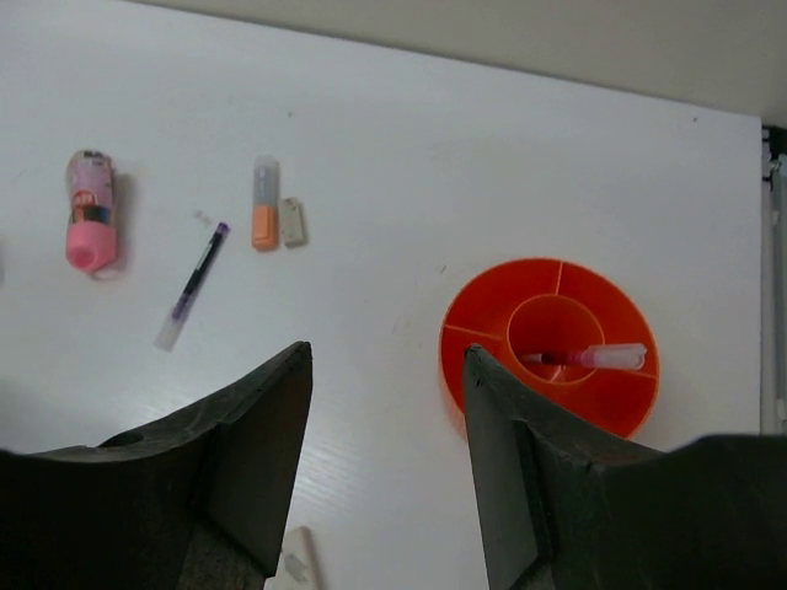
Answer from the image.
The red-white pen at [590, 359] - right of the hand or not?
Yes

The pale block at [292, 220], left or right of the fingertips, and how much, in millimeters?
110 millimeters to the left

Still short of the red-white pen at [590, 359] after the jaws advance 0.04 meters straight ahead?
Yes

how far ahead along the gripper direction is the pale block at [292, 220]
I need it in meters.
0.290 meters

